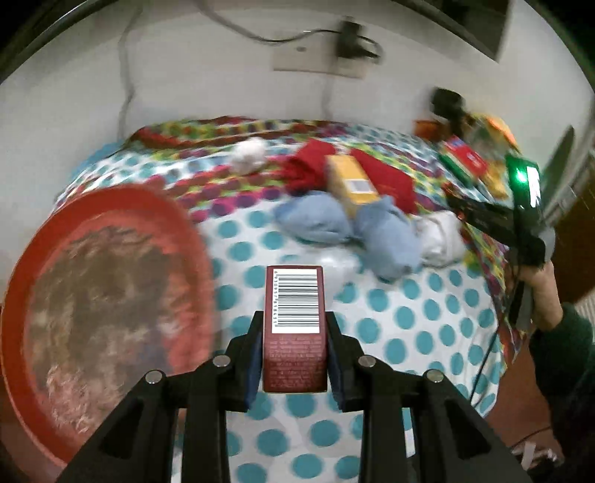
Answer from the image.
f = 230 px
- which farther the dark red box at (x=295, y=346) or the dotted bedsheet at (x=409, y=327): the dotted bedsheet
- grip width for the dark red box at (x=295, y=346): 3 centimeters
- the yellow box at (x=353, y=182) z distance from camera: 23 centimeters
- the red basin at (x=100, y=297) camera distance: 17 centimeters
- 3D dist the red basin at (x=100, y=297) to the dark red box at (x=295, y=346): 22 centimeters
